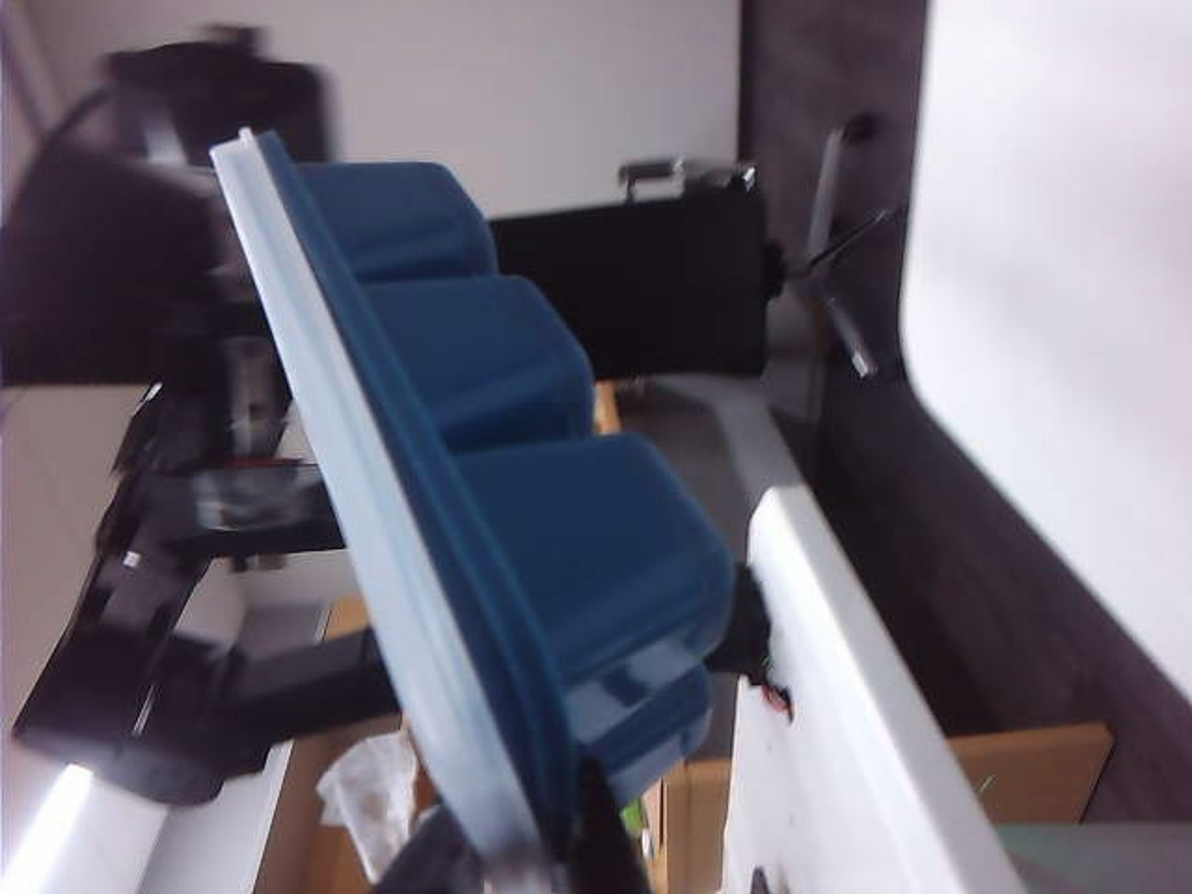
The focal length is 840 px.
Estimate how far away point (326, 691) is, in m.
0.503
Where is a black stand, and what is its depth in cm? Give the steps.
Position in the image: (643, 280)
Endpoints: (627, 199), (665, 374)
Span in pixels = √((665 - 627)² + (374 - 199)²) = 179 px
True span ≈ 37.8 cm
Distance = focal length × true span / span in pixels = 840 × 37.8 / 179 = 177.4 cm
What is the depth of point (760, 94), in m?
2.549
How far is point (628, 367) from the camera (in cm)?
179.9
